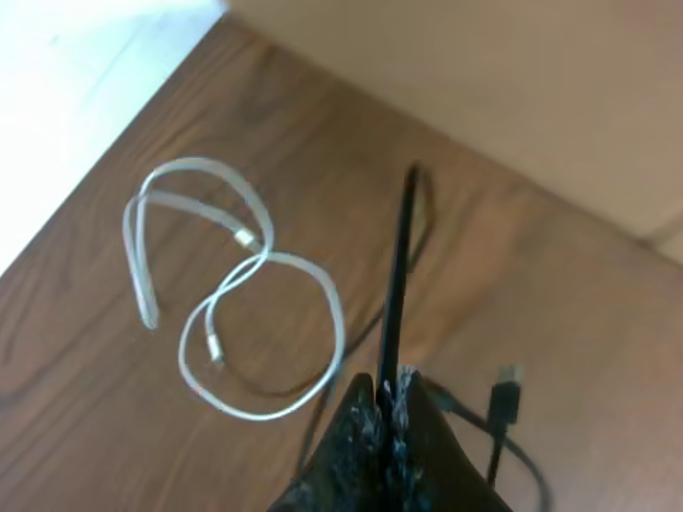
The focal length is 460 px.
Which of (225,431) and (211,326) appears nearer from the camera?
(225,431)

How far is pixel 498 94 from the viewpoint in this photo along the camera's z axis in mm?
263

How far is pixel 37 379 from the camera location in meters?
0.389

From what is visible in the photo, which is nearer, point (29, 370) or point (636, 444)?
point (636, 444)

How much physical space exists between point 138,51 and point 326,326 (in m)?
0.283

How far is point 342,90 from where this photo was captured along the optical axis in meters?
0.397

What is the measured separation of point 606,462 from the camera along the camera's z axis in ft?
0.909

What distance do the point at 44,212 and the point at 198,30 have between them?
0.696ft

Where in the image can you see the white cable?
(232,306)

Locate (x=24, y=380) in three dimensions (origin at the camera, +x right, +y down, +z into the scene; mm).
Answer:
(-254, 101, 392)

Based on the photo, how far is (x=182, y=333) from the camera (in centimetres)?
36.9

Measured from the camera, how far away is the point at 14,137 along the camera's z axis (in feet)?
1.196

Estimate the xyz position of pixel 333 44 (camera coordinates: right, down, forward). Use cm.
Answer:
(-0.5, -16.1, 35.2)

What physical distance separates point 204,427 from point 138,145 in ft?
0.837

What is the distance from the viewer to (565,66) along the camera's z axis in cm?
20.5

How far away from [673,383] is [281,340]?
10.56 inches

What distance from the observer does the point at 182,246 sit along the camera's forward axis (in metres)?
0.391

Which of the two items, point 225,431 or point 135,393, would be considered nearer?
point 225,431
